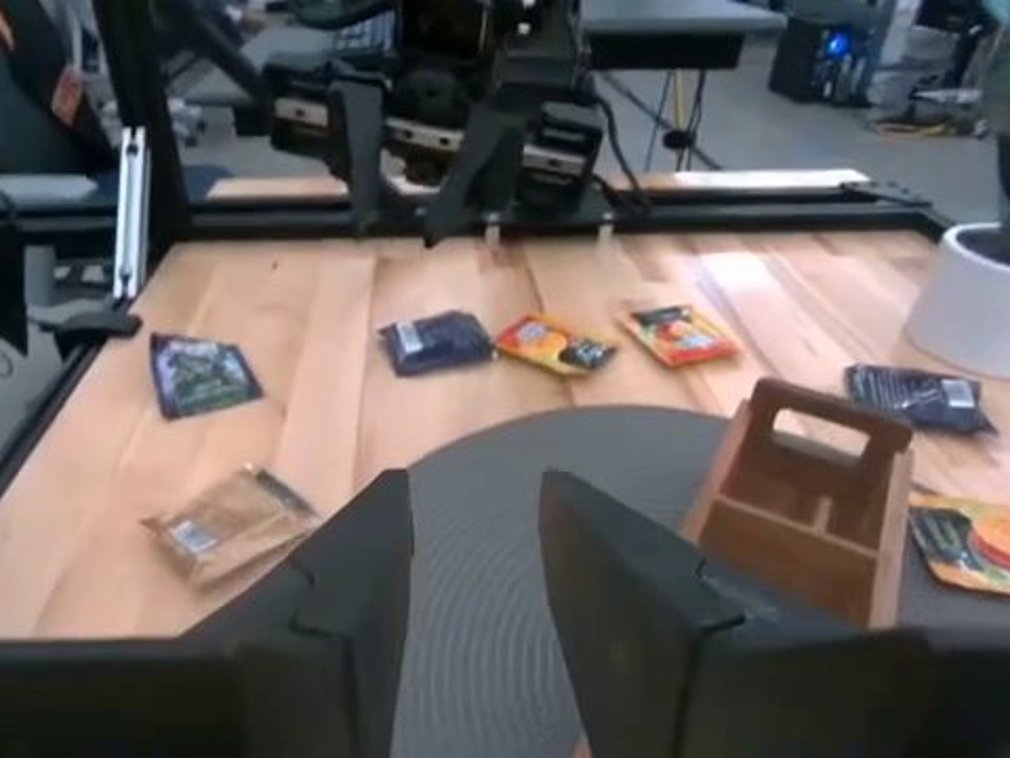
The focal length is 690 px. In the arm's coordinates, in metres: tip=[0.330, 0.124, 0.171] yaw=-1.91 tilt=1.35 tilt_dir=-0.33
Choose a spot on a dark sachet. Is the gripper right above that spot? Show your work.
Dark sachet: pixel (931, 399)
Where the gripper would land: below the picture
Offset right in the picture ≈ 0.301 m
Offset up in the picture ≈ 0.265 m
Picture right, in the arm's axes = (cos(yaw), sin(yaw)) = (cos(-1.91), sin(-1.91)) = (-0.333, -0.943)
Picture up, in the arm's axes = (-sin(yaw), cos(yaw)) = (0.943, -0.333)
Move = offset right * picture right + offset up * picture up = 0.301 * (-0.333, -0.943) + 0.265 * (0.943, -0.333) = (0.150, -0.372) m
Target = tip + move = (0.330, 0.124) + (0.150, -0.372) = (0.480, -0.248) m
Length of the move = sqrt(0.150^2 + (-0.372)^2) = 0.401 m
Lined up (within 0.02 m)? 0.401 >= 0.02, so no
